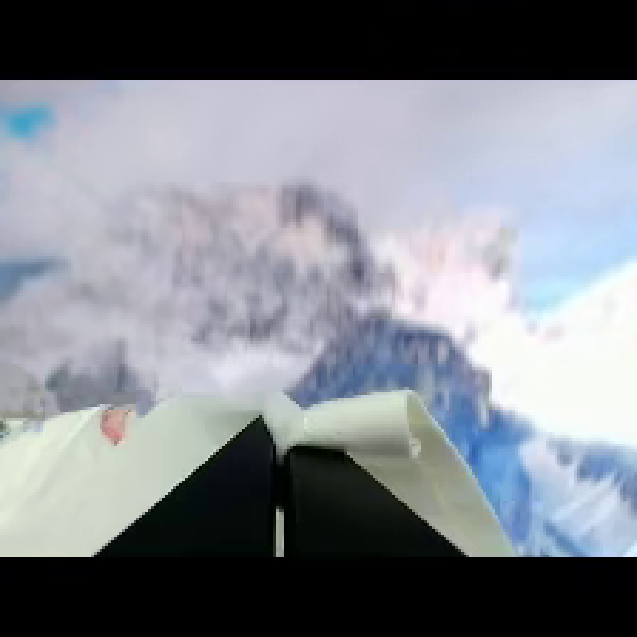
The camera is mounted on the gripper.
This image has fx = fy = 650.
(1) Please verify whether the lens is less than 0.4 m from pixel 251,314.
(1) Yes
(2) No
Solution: (2)
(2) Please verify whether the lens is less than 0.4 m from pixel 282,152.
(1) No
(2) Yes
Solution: (1)
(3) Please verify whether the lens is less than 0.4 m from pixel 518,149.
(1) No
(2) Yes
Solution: (1)
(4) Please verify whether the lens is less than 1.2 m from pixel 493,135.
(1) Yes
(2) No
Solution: (1)
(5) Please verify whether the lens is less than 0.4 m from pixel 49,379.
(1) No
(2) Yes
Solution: (1)
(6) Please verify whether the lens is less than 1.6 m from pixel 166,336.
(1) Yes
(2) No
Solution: (1)
